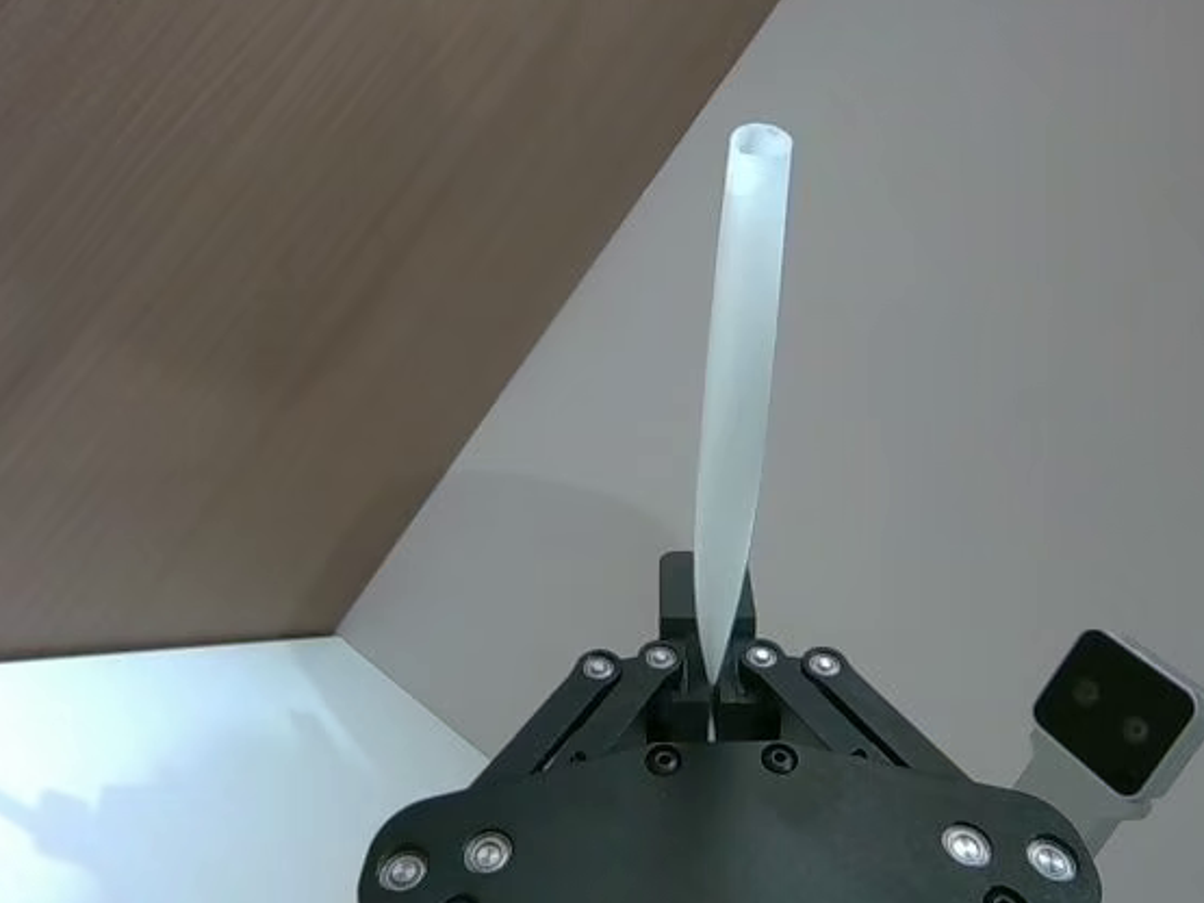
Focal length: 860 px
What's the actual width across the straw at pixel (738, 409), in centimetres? I'd put it at 1.2 centimetres.
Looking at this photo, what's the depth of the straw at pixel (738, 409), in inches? Looks like 6.2 inches.
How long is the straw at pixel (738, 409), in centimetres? Best guess, 10.3 centimetres.
